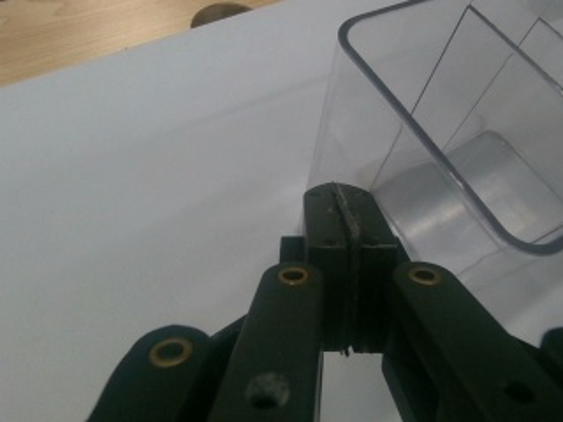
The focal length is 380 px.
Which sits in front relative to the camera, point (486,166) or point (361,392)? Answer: Point (361,392) is in front.
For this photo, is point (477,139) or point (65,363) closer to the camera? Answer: The nearer one is point (65,363).
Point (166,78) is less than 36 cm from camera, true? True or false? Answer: True
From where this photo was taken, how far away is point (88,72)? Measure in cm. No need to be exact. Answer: Looks like 21 cm.
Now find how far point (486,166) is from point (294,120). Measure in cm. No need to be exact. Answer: Looks like 10 cm.
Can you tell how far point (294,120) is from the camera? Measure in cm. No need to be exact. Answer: Somewhere near 20 cm.
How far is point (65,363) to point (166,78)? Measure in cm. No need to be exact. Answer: About 15 cm.
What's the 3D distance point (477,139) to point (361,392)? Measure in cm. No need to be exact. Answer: About 14 cm.
